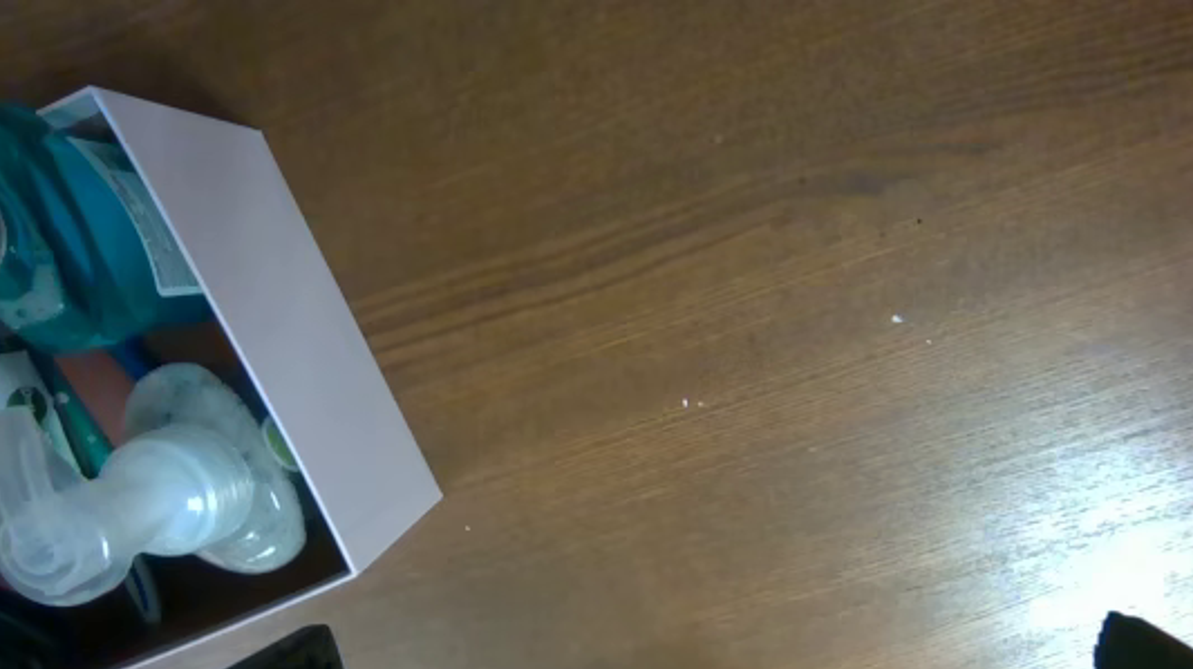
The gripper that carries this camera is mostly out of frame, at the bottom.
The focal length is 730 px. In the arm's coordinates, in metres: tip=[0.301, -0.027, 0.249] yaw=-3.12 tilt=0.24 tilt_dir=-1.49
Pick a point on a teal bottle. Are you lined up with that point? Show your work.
Teal bottle: pixel (88, 280)
Going straight down, the gripper lands at: (702, 371)
Offset right in the picture ≈ -0.194 m
Offset up in the picture ≈ 0.045 m
Picture right, in the arm's axes = (cos(yaw), sin(yaw)) = (cos(-3.12), sin(-3.12)) = (-1.000, -0.022)
Picture up, in the arm's axes = (-sin(yaw), cos(yaw)) = (0.022, -1.000)
Move = offset right · picture right + offset up · picture up = -0.194 · (-1.000, -0.022) + 0.045 · (0.022, -1.000) = (0.195, -0.041) m
Goal = tip + move = (0.301, -0.027) + (0.195, -0.041) = (0.496, -0.068) m
Distance to move = √(0.195² + (-0.041)²) = 0.199 m
Lined up (within 0.02 m)? 0.199 ≥ 0.02, so no
